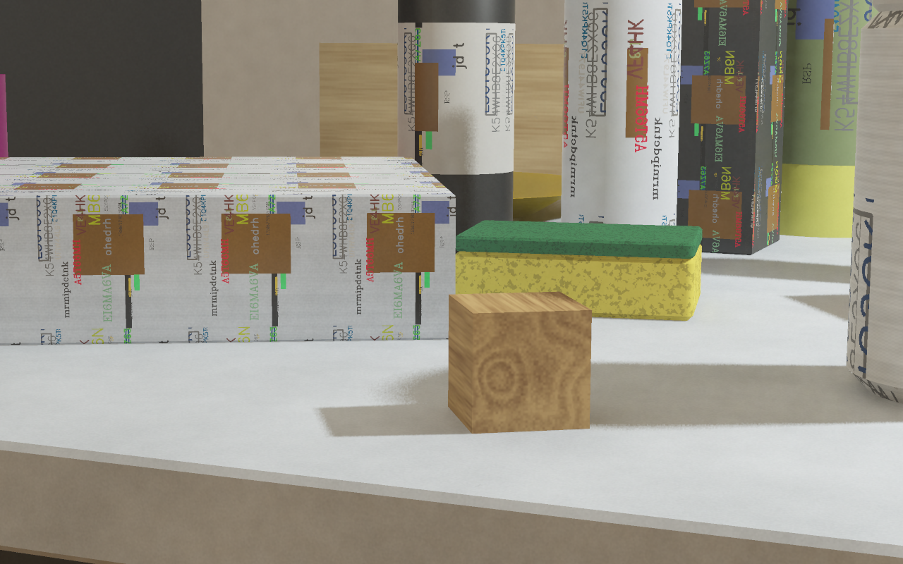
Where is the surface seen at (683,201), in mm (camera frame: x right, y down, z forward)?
(118, -41, 801)

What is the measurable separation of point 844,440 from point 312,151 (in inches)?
148.50

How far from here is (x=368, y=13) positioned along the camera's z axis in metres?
4.043

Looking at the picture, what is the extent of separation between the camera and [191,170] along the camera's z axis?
64.8 cm

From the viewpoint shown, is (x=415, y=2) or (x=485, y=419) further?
(x=415, y=2)

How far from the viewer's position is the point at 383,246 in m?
0.549

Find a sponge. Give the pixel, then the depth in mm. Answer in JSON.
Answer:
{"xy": [587, 265], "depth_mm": 601}

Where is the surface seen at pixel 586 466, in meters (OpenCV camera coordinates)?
(0.034, 0.046, 0.389)

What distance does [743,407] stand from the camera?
45.4 centimetres

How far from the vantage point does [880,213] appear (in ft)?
1.493

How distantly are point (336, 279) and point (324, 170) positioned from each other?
0.114 m

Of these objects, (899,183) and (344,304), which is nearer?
(899,183)

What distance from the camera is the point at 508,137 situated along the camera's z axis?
79.8 centimetres

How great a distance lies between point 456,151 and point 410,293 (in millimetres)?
240

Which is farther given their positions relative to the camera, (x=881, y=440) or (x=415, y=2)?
(x=415, y=2)

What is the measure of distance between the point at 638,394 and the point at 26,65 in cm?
82.4

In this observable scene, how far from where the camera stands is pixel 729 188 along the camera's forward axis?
0.790 m

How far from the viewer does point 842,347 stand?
0.546 metres
